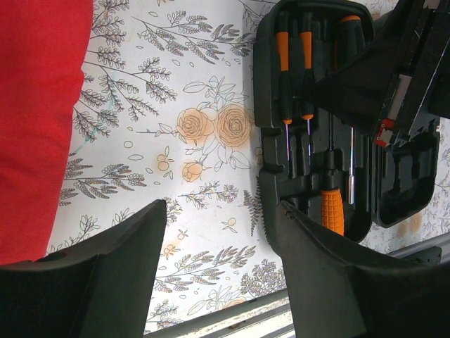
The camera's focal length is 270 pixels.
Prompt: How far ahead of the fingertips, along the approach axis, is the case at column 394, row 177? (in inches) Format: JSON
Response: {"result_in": 5.6}

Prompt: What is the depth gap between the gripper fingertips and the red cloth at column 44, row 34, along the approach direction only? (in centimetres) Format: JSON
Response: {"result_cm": 7.5}

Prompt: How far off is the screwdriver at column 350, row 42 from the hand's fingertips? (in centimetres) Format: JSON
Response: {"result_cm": 22.7}

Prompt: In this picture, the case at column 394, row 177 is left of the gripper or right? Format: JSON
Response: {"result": "right"}

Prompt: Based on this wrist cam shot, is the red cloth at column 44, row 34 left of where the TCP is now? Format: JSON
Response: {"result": true}

